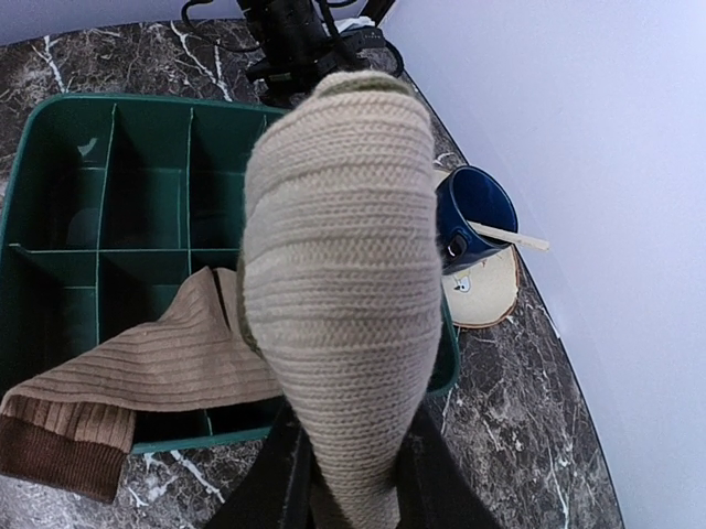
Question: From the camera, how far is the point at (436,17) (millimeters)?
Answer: 505mm.

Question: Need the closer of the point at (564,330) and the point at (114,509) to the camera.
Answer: The point at (114,509).

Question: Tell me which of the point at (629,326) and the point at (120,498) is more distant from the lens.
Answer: The point at (629,326).

